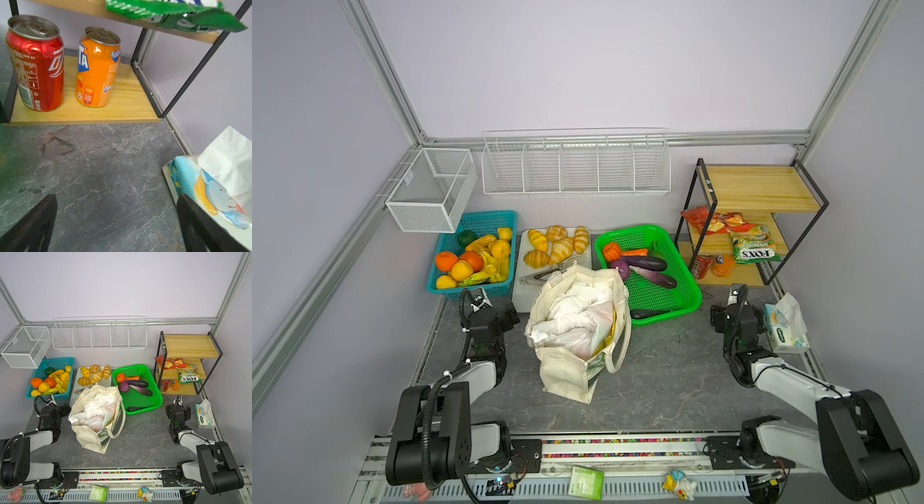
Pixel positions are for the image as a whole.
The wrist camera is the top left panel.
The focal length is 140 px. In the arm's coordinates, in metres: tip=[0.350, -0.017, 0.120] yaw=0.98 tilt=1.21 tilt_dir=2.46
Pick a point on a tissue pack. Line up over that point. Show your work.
Tissue pack: at (219, 191)
Spot straight below the gripper: (94, 227)
Gap right in the image ≈ 0.144 m
Gap up in the image ≈ 0.030 m
Image right, in the arm's axes = (cos(yaw), sin(yaw)) = (cos(0.98), sin(0.98)) = (0.557, 0.830)
Image up, in the arm's axes = (-sin(yaw), cos(yaw)) = (-0.830, 0.557)
Move = gap right · image right + gap up · image up = 0.144 · (0.557, 0.830) + 0.030 · (-0.830, 0.557) = (0.055, 0.136) m
New position = tip + move = (0.350, -0.017) + (0.055, 0.136) = (0.405, 0.119) m
Length of the move = √(0.055² + 0.136²) = 0.147 m
Lined up before the move (within 0.02 m)? 0.147 ≥ 0.02, so no
